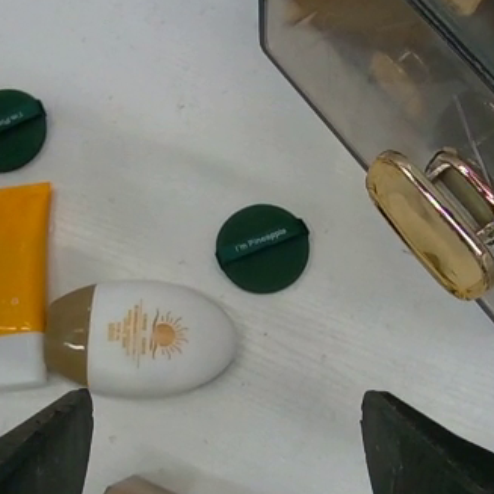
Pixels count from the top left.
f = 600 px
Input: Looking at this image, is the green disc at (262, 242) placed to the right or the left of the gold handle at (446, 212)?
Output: left
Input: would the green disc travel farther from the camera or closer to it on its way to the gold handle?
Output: closer
